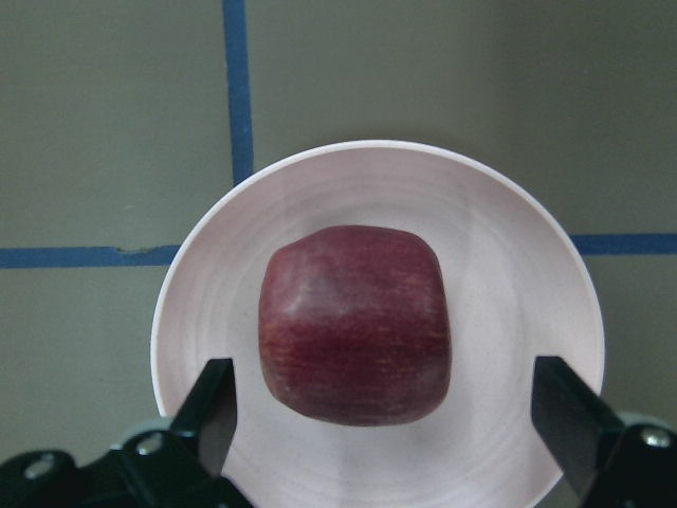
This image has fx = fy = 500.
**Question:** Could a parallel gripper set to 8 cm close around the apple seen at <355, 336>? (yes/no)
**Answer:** Yes

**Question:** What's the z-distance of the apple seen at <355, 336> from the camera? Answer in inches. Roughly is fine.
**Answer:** About 6 in

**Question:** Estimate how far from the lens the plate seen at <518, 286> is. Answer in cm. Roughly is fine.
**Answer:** About 23 cm

